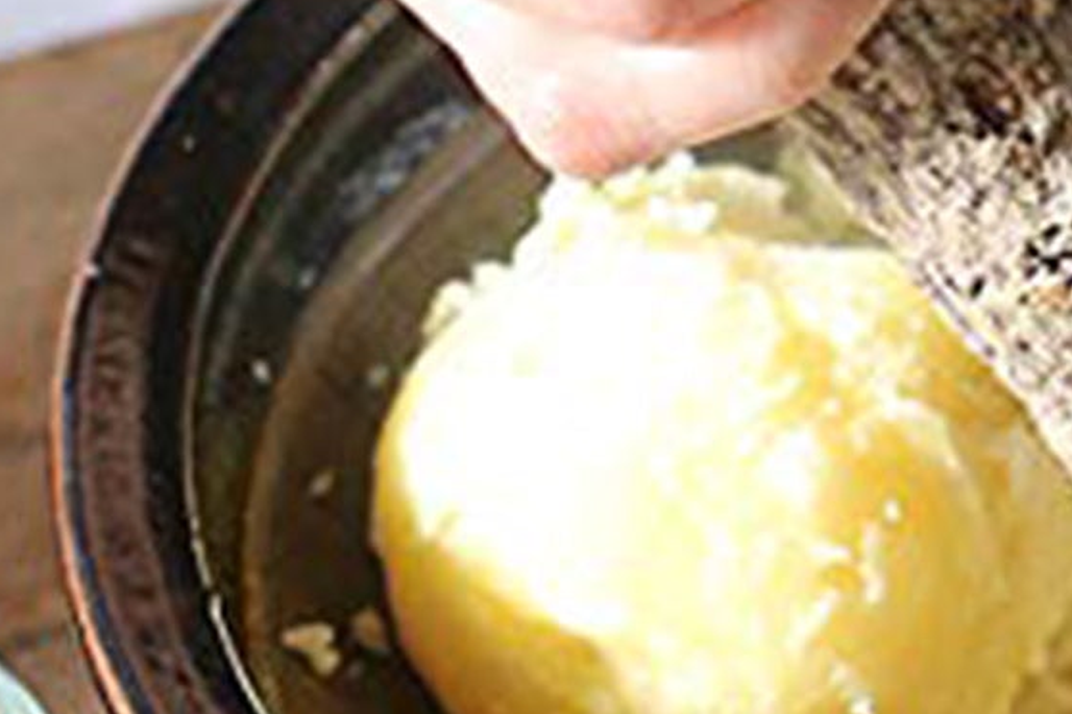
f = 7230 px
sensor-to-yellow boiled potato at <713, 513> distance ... 32 inches
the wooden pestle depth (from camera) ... 30 inches
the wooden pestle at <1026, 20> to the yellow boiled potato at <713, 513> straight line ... 3 inches
